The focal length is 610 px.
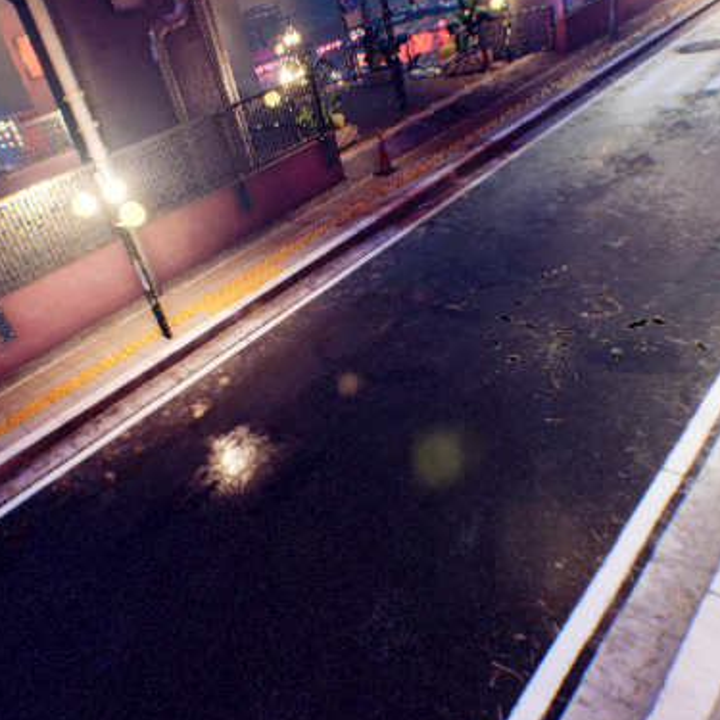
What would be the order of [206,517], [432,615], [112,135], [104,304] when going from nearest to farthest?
[432,615] < [206,517] < [104,304] < [112,135]

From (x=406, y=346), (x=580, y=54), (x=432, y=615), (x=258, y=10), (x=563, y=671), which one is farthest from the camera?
(x=258, y=10)

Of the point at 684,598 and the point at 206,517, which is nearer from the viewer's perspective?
the point at 684,598

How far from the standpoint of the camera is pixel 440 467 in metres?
5.48

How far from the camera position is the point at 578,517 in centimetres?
477

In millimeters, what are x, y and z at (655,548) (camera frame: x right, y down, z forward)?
(1961, 1264, 4435)

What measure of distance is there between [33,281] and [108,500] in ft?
12.8

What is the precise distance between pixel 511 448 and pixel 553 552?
1122mm

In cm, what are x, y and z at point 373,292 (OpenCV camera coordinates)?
(14, -94, 860)

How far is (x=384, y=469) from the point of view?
5.59 meters

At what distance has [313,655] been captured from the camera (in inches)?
165

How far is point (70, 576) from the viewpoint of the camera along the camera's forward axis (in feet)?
17.1

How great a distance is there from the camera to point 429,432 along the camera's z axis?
19.3 ft

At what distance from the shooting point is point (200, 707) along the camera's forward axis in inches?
158

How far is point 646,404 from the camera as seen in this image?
5.66 metres

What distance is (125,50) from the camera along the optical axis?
33.0 ft

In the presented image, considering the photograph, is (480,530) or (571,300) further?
(571,300)

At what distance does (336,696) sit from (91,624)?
213cm

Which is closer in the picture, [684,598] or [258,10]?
[684,598]

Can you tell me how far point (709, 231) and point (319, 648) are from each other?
6.92 metres

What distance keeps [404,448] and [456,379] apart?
113 cm

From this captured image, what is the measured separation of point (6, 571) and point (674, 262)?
7875 mm

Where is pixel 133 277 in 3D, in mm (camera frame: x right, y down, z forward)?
(-3673, -1330, 9493)
